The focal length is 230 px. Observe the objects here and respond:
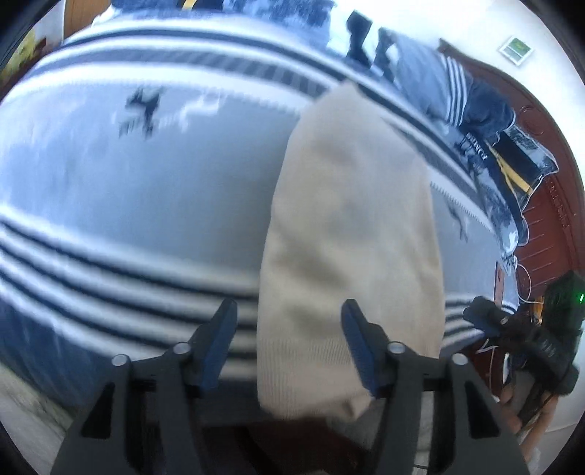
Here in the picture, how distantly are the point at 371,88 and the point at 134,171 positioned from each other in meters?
0.64

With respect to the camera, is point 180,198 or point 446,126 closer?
point 180,198

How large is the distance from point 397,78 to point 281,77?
569 millimetres

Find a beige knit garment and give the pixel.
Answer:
(351, 234)

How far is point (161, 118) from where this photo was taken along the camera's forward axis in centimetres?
21.4

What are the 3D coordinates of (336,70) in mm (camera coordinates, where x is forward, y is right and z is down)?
(463, 125, -474)

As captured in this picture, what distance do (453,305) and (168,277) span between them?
43.9cm

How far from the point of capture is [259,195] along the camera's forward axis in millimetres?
223

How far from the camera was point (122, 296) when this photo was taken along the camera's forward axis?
138 mm

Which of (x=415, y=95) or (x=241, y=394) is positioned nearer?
(x=241, y=394)

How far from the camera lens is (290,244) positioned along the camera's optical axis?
17.9 cm

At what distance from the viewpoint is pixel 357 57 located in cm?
58.7

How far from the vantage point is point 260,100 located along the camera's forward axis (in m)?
0.29

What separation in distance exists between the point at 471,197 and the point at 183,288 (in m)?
0.81

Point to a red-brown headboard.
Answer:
[548,204]

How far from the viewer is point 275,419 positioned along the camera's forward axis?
0.518ft

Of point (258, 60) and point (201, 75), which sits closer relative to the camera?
point (201, 75)

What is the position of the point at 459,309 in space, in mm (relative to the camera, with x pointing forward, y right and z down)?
(329, 327, 124)

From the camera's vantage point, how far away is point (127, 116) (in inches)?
7.83

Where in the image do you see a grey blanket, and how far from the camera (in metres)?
(146, 190), 0.176 metres
